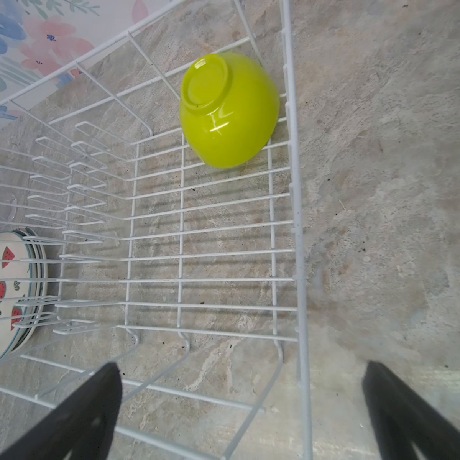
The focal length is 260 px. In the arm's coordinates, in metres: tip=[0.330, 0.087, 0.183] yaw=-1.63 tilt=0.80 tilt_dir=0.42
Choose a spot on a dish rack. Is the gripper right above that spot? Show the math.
Dish rack: pixel (125, 208)
Where the gripper would land: (317, 324)
Gap right in the image ≈ -0.267 m
Gap up in the image ≈ 0.144 m
Image right, in the arm's axes = (cos(yaw), sin(yaw)) = (cos(-1.63), sin(-1.63)) = (-0.059, -0.998)
Image up, in the arm's axes = (-sin(yaw), cos(yaw)) = (0.998, -0.059)
Move = gap right × image right + gap up × image up = -0.267 × (-0.059, -0.998) + 0.144 × (0.998, -0.059) = (0.159, 0.258) m
Target = tip + move = (0.330, 0.087) + (0.159, 0.258) = (0.489, 0.345) m
Length of the move = √(0.159² + 0.258²) = 0.303 m
Lined up (within 0.02 m)? 0.303 ≥ 0.02, so no
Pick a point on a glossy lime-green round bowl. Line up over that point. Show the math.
Glossy lime-green round bowl: pixel (230, 101)
Where the gripper would land: (317, 324)
Gap right in the image ≈ -0.051 m
Gap up in the image ≈ 0.187 m
Image right, in the arm's axes = (cos(yaw), sin(yaw)) = (cos(-1.63), sin(-1.63)) = (-0.059, -0.998)
Image up, in the arm's axes = (-sin(yaw), cos(yaw)) = (0.998, -0.059)
Move = gap right × image right + gap up × image up = -0.051 × (-0.059, -0.998) + 0.187 × (0.998, -0.059) = (0.190, 0.040) m
Target = tip + move = (0.330, 0.087) + (0.190, 0.040) = (0.520, 0.127) m
Length of the move = √(0.190² + 0.040²) = 0.194 m
Lined up before the move (within 0.02 m)? 0.194 ≥ 0.02, so no
